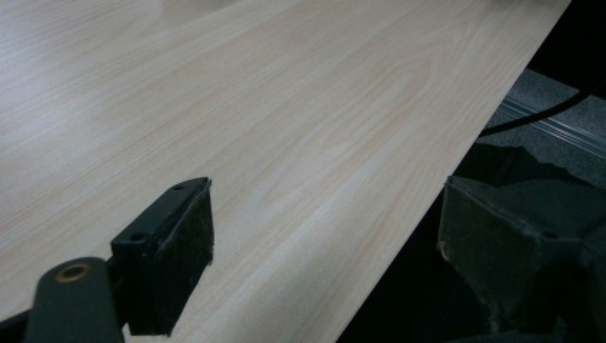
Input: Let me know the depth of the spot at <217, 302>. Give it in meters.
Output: 0.131 m
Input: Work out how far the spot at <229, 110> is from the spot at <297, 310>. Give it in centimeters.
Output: 12.7 cm
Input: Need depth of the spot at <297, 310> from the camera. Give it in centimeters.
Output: 13.1 cm
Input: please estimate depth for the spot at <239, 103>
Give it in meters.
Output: 0.203 m
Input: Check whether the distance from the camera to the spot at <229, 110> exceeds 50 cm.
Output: nope
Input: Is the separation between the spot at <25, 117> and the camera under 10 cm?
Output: nope
